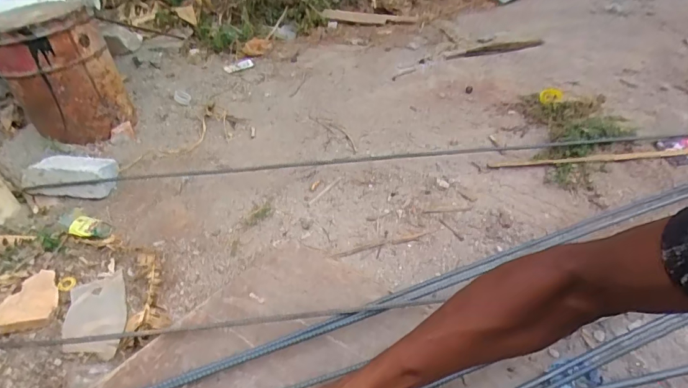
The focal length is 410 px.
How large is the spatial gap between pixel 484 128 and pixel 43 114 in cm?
124.5

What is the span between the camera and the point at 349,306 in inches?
27.39

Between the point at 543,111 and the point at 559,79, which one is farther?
the point at 559,79

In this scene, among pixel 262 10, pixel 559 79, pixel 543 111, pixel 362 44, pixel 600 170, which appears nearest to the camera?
pixel 600 170

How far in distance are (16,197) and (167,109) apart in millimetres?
546

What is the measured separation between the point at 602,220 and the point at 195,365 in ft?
2.432

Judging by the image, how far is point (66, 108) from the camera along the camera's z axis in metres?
1.149

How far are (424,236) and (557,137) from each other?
0.467 metres

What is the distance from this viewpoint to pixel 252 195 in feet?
3.199

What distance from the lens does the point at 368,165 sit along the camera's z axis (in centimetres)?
101.3

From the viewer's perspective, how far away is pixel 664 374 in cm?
55.2

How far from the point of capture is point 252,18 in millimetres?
2105

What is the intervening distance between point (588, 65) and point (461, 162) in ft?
2.112

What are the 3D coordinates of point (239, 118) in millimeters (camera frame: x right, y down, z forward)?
(-337, -242, 1306)

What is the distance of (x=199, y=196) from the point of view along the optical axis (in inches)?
39.95

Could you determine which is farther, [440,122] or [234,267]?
[440,122]

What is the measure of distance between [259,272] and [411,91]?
2.769 feet

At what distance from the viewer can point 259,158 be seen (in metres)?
1.111

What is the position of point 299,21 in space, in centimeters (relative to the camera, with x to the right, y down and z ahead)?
(-21.4, -82.4, 196.5)

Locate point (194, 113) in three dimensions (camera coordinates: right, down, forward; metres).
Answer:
(-0.517, -0.276, 1.394)

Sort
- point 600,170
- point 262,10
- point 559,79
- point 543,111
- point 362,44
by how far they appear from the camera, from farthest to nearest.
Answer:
point 262,10 > point 362,44 > point 559,79 > point 543,111 > point 600,170

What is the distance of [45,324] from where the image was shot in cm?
70.8

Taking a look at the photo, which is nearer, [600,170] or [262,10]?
[600,170]
